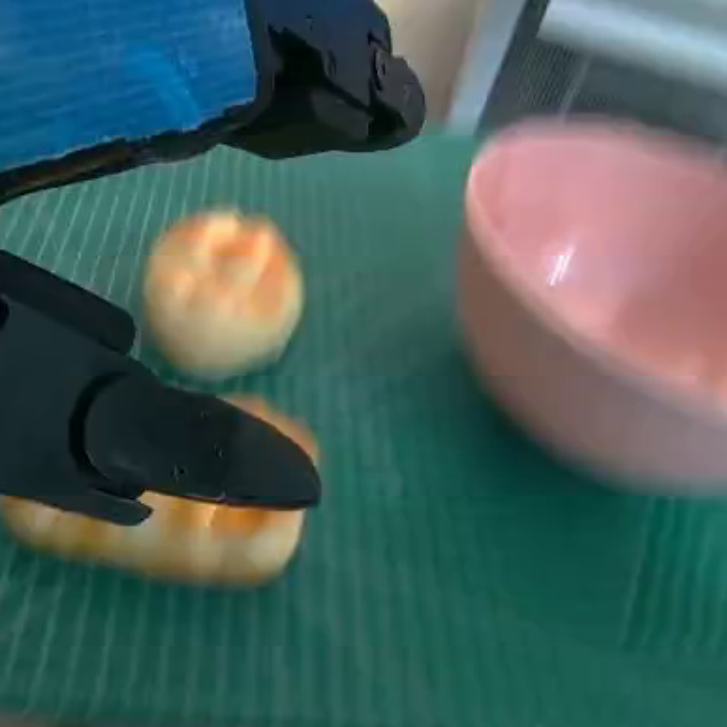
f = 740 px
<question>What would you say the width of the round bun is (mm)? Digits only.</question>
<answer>73</answer>
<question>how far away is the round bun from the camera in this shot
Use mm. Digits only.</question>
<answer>313</answer>
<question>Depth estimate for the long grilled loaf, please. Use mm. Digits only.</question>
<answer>241</answer>
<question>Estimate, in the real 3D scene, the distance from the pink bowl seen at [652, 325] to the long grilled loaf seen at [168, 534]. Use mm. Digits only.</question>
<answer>295</answer>
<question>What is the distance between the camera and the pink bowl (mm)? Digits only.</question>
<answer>398</answer>
